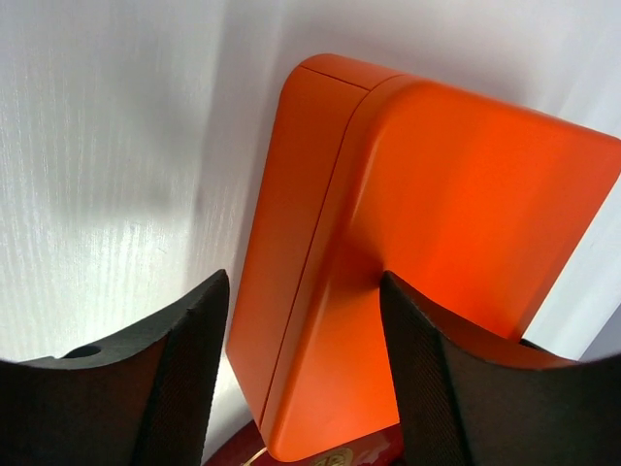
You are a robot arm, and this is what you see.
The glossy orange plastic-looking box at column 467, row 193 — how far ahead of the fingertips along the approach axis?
2.4 cm from the fingertips.

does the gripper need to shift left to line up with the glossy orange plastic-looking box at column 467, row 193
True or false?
False.

